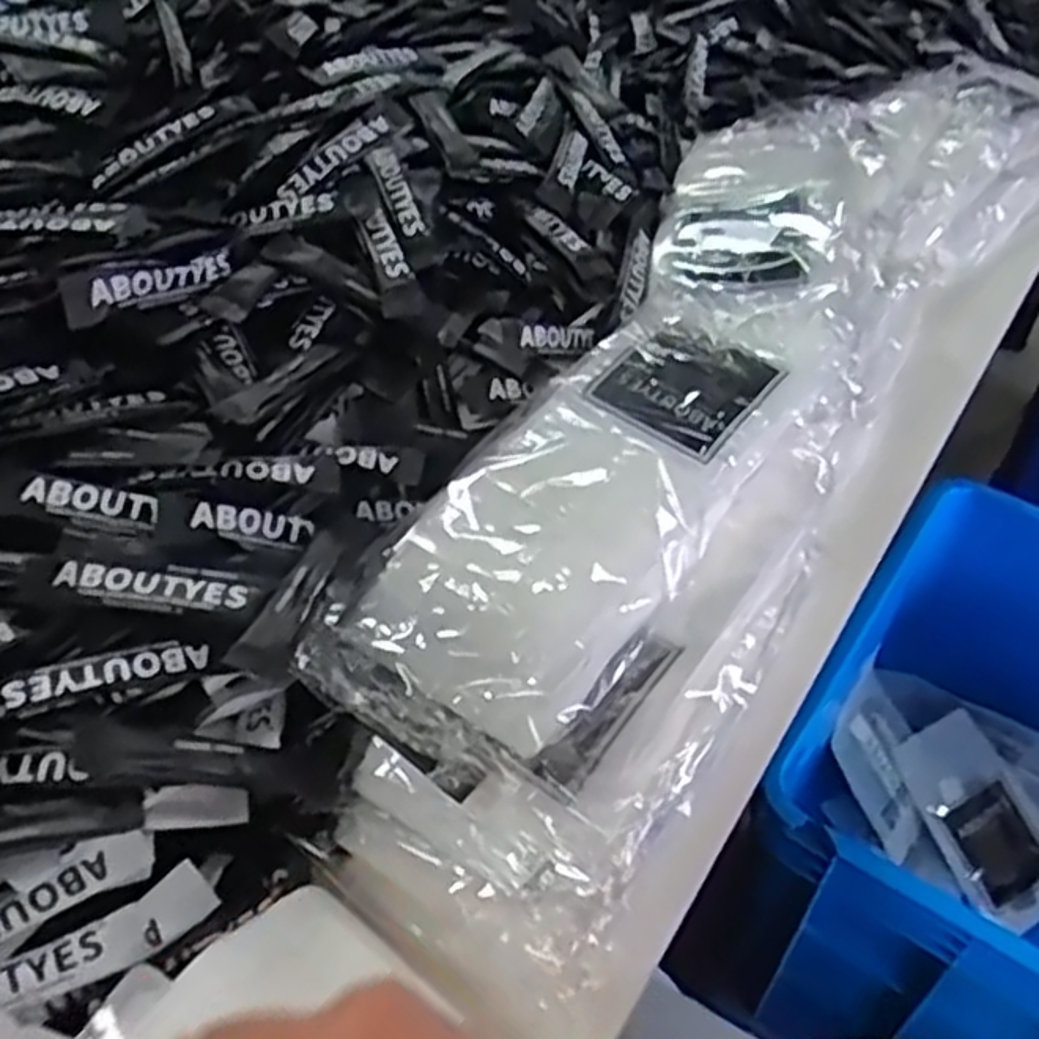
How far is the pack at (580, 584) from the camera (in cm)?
53.5
